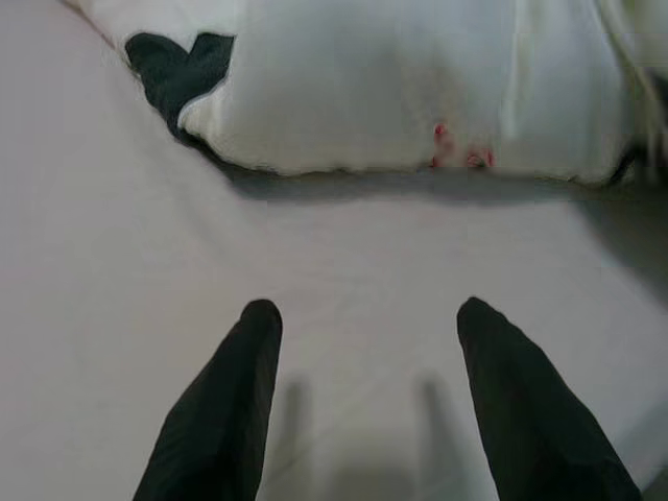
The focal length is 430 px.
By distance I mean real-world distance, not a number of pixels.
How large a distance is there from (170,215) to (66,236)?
0.229ft

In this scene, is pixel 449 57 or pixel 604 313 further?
pixel 449 57

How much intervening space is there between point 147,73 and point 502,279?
12.14 inches

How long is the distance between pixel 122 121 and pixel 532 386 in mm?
378

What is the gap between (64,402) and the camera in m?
0.205

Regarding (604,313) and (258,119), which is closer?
(604,313)

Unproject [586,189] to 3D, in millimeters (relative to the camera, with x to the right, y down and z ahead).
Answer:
(145, -35, 247)

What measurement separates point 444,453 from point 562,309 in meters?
0.089

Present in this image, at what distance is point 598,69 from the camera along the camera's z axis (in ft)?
0.817

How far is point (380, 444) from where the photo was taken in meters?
0.180

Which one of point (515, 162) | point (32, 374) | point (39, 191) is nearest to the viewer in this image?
point (32, 374)

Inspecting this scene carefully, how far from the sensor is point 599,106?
26.9 cm

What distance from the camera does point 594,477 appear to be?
0.199ft

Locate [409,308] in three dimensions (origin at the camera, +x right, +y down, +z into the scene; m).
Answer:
(0.035, 0.029, 0.209)

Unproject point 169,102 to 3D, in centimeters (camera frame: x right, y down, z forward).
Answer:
(-12.5, -10.9, 31.7)

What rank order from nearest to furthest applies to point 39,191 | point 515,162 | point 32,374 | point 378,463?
point 378,463 < point 32,374 < point 515,162 < point 39,191

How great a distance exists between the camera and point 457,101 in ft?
0.864

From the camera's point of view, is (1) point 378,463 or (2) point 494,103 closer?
(1) point 378,463

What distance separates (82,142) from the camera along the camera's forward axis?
345 mm

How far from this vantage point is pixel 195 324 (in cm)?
22.1

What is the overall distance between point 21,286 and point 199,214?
0.368 feet

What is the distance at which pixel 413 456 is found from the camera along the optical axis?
17.5 cm
